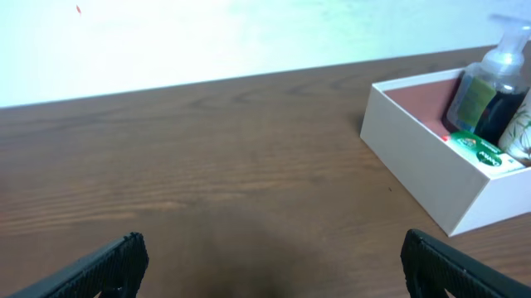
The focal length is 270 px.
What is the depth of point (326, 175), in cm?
36.9
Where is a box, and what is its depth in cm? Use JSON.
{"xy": [469, 199], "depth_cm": 25.6}
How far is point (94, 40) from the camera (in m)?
0.490
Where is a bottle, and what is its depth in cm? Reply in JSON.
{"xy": [493, 89], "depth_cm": 34.6}
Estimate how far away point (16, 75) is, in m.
0.494
